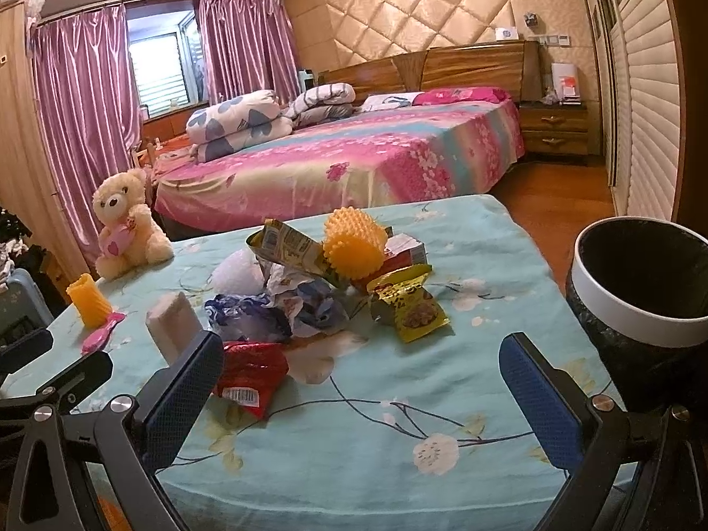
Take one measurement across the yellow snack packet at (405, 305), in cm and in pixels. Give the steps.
Physical size ≈ 6.0 cm
Edges: (395, 270), (416, 338)
Apparent size = √((416 - 395)² + (338 - 270)²) = 71 px
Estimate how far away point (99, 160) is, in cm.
167.3
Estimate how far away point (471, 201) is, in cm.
45.6
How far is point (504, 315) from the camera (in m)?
0.251
